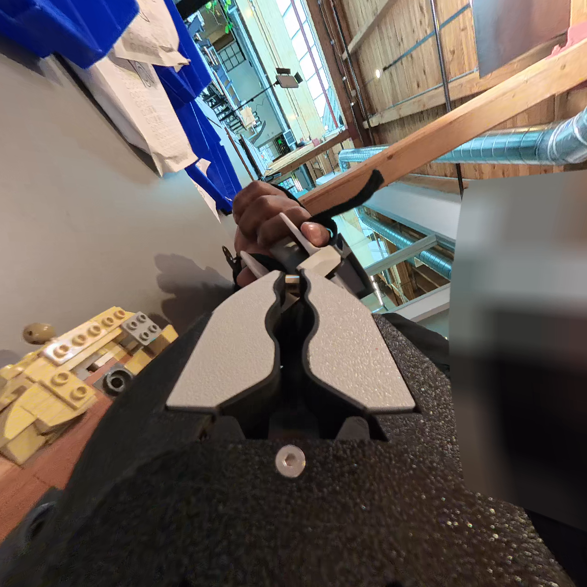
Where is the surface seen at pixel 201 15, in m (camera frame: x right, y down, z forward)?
(-1.658, -4.984, 4.415)

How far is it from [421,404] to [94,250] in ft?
0.745

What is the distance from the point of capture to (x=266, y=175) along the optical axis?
186.38 inches

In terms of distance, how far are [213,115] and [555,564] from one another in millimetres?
2841

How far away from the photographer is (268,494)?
0.146 feet

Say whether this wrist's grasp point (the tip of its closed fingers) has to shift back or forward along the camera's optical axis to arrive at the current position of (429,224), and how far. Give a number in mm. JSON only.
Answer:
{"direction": "forward", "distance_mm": 3130}

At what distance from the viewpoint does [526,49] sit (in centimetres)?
147.5

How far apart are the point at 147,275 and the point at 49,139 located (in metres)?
0.124

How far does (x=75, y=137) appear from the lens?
222mm

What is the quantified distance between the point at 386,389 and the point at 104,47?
1.201ft

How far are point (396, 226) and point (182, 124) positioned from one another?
4.777 metres

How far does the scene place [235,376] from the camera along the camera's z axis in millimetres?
70

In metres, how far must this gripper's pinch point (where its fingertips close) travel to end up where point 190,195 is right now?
0.365

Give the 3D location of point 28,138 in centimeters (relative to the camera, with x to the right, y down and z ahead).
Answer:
(-19.0, -11.1, 17.6)

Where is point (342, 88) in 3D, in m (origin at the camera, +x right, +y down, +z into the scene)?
(0.984, -4.142, 4.969)

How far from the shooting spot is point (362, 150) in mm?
4662

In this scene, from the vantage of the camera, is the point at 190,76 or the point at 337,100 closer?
the point at 190,76

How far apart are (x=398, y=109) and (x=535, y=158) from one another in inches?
119.38

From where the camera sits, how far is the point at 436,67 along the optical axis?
3208 mm

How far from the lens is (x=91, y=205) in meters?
0.203

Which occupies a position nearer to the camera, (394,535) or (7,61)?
(394,535)

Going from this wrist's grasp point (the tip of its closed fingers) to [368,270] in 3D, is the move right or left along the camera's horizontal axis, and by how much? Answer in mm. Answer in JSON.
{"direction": "right", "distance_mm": 955}

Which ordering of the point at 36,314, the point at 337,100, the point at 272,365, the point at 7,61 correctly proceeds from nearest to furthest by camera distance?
the point at 272,365 → the point at 36,314 → the point at 7,61 → the point at 337,100

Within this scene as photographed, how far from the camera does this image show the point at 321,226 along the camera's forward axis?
0.200 m

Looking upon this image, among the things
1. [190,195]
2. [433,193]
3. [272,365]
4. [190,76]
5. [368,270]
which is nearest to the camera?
[272,365]

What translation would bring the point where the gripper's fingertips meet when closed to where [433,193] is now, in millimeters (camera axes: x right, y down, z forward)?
(2184, -1545, 3685)

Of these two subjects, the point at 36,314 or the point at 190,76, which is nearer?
the point at 36,314
